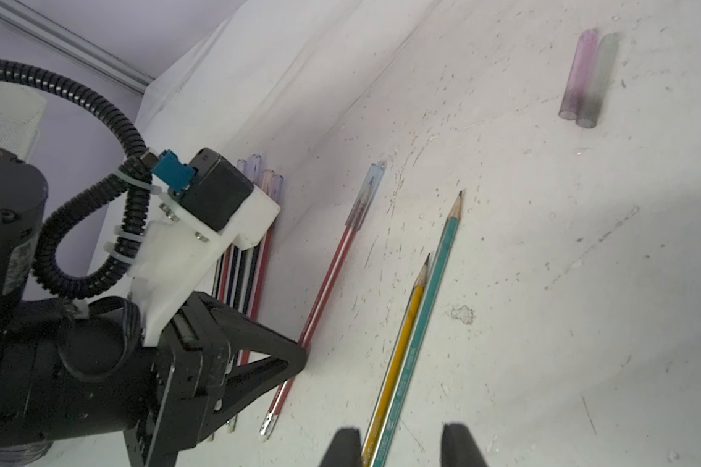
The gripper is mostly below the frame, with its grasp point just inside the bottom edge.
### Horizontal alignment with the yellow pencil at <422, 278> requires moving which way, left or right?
Right.

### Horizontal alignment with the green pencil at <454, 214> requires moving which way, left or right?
Right.

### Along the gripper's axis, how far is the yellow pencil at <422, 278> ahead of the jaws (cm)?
14.1 cm.

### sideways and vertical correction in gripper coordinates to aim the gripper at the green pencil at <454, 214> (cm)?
3.3 cm to the right, then 2.3 cm down.

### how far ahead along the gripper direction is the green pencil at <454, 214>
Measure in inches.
6.2 in.

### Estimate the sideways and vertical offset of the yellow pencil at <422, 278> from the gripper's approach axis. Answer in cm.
1.4 cm to the right, then 5.4 cm down.

